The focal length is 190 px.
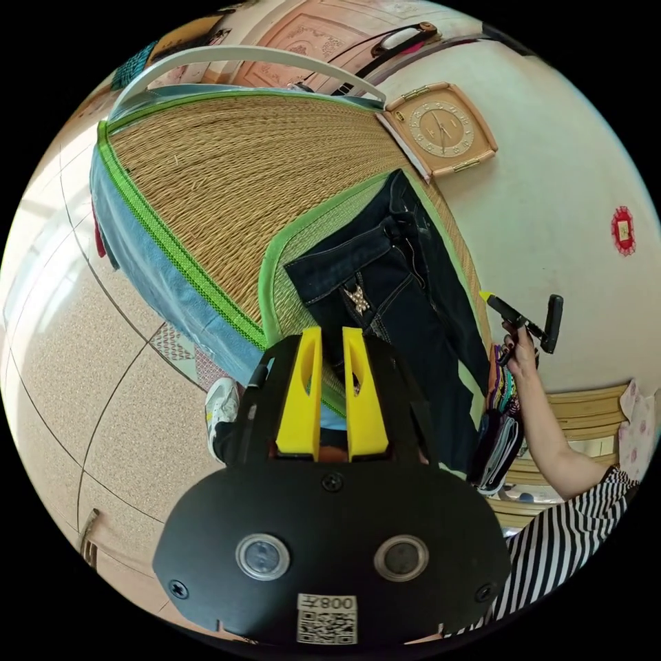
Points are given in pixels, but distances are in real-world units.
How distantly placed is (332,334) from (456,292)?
0.532m

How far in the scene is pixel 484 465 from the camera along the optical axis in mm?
694

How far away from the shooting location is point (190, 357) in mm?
557

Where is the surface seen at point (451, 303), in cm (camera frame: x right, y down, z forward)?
(32.9, -9.2, 48.1)

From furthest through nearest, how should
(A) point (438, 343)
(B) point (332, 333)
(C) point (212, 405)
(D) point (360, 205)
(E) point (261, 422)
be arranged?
(C) point (212, 405) → (A) point (438, 343) → (D) point (360, 205) → (B) point (332, 333) → (E) point (261, 422)

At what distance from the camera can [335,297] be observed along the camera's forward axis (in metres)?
0.213

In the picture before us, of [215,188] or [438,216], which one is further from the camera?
[438,216]

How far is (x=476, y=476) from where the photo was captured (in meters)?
0.681

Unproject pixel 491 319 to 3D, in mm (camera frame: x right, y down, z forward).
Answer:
(1061, -116, 1048)

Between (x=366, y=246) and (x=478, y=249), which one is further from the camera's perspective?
(x=478, y=249)

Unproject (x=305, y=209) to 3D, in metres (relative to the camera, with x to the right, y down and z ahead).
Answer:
(-0.036, -0.159, 0.211)

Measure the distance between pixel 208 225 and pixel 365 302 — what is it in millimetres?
193

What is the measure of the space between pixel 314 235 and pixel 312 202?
57 millimetres

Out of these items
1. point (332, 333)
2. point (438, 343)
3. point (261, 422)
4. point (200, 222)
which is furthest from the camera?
point (438, 343)

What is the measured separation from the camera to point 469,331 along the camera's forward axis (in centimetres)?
61.7

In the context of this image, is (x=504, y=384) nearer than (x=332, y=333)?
No

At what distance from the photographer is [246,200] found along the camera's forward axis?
16.0 cm

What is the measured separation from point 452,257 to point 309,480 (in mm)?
812

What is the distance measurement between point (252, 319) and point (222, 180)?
0.503 feet

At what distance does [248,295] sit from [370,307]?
0.502ft

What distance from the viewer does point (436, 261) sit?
1.426 ft

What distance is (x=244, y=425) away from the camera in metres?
0.067

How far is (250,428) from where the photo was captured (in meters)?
0.066
